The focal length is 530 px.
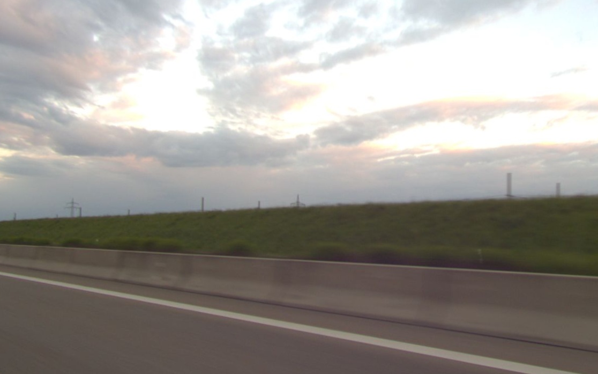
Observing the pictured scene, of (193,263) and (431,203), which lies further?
(431,203)

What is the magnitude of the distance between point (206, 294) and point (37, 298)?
3994mm

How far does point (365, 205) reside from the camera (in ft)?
147

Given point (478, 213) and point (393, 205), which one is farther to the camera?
point (393, 205)

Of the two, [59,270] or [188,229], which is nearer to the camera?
[59,270]

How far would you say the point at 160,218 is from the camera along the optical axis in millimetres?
72826

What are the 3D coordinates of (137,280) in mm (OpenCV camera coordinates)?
(-4036, 2328, 14242)

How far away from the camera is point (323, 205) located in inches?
1922

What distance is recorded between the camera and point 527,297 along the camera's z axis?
6.35 metres

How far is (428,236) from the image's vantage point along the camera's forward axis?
3519 cm

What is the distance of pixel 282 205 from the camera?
53.7m

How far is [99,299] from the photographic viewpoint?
486 inches

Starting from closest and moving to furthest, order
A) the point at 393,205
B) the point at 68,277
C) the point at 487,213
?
the point at 68,277 < the point at 487,213 < the point at 393,205

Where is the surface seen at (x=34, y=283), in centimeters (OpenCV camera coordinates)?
(-758, 274, 1663)

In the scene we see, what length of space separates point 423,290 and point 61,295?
9.01 metres

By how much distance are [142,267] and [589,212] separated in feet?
84.7

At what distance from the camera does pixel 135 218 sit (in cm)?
7910

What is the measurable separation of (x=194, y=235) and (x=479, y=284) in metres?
52.9

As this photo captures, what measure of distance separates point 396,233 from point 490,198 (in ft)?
23.0

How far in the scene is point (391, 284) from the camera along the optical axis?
26.4 feet

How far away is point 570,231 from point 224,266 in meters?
23.8

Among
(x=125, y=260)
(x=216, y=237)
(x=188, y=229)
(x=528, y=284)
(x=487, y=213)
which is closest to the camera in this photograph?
(x=528, y=284)

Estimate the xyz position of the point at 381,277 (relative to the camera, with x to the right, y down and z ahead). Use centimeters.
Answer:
(129, 137, 825)
